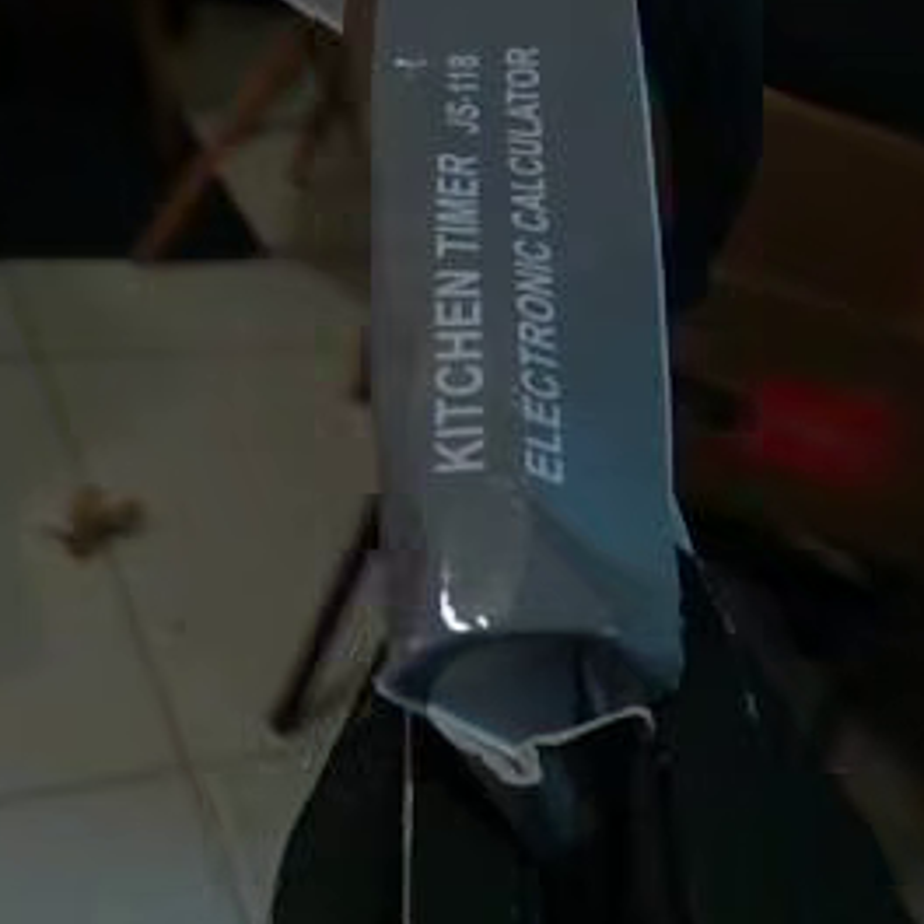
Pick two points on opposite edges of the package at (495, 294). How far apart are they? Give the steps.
Real size ≈ 1.8 cm
Edge pixels: (371, 297), (662, 291)
Size in pixels = √((662 − 371)² + (297 − 291)²) = 291 px
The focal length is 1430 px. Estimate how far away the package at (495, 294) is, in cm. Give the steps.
Distance = focal length × real size / size in pixels = 1430 × 1.8 / 291 = 8.8 cm
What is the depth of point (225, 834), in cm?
105.6
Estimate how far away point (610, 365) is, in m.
0.086
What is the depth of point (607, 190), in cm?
9.4
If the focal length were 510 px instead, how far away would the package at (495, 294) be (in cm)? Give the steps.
Distance = focal length × real size / size in pixels = 510 × 1.8 / 291 = 3.2 cm
